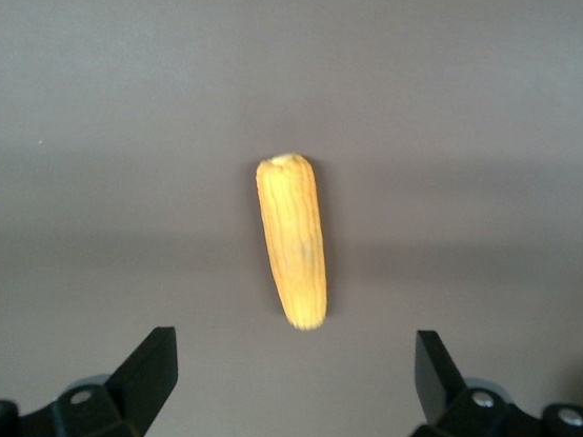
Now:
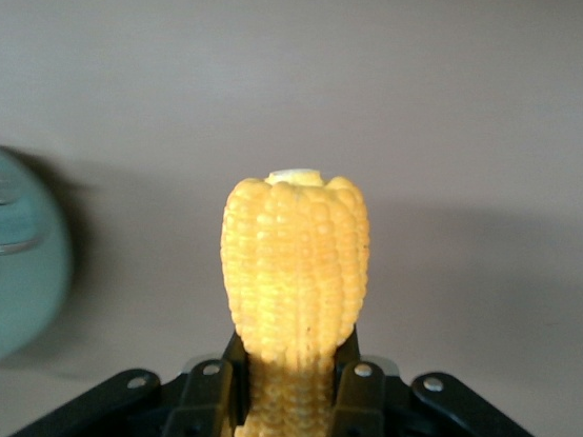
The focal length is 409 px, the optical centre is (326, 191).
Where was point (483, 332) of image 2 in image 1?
[242, 299]
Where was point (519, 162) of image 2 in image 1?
[245, 115]
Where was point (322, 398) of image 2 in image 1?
moved
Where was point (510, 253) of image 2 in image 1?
[253, 214]
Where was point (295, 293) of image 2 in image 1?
moved
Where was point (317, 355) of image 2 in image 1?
moved
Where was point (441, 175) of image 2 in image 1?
[166, 136]
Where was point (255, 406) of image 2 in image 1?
moved
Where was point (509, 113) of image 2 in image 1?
[225, 61]
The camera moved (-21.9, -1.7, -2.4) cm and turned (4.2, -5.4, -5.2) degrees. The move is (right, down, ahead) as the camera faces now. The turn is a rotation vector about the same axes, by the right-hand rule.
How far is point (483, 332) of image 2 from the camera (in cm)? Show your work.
Same point in image 1: (242, 299)
Lens distortion: small
Without the rotation = (242, 299) rotated by (-4.2, 5.4, 5.2) degrees = (269, 323)
Disparity in x = 269 - 483 = -214 px
Pixels from centre = 269 - 326 = -57 px
Depth = (focal length * move right - pixels from centre * move ahead) / disparity = (409 * (-21.9) - (-57) * (-2.4)) / (-214) = (-8957.1 - 136.8) / (-214) = -9093.9 / (-214) = 42.5 cm
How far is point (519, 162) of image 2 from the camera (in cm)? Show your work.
Same point in image 1: (245, 115)
Lens distortion: small
Without the rotation = (245, 115) rotated by (-4.2, 5.4, 5.2) degrees = (291, 141)
Disparity in x = 291 - 519 = -228 px
Pixels from centre = 291 - 326 = -35 px
Depth = (focal length * move right - pixels from centre * move ahead) / disparity = (409 * (-21.9) - (-35) * (-2.4)) / (-228) = (-8957.1 - 84) / (-228) = -9041.1 / (-228) = 39.7 cm
